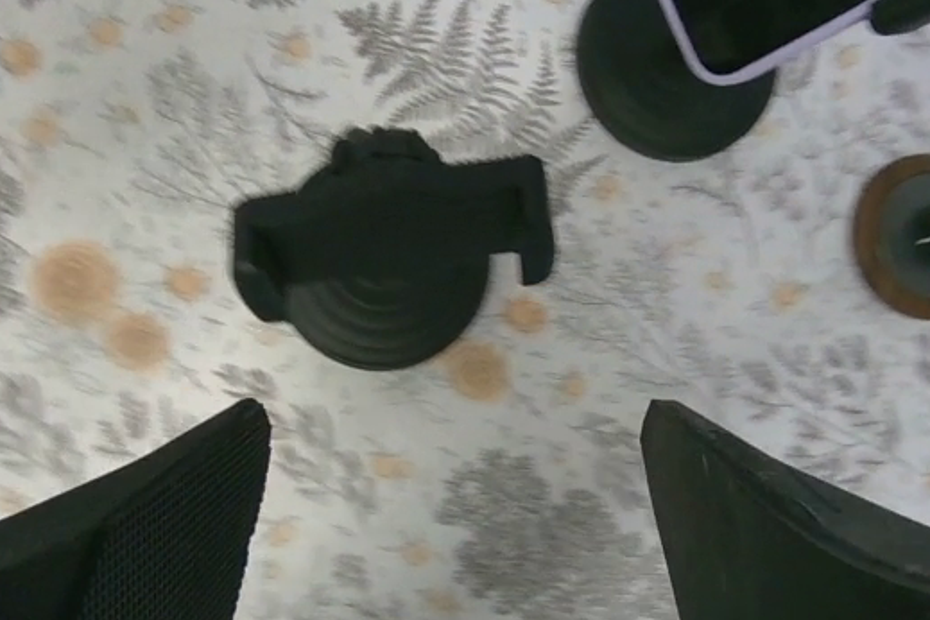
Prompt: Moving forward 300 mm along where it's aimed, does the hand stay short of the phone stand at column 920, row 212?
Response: No.

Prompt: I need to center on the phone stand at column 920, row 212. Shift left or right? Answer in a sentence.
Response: Pretty sure it's right.

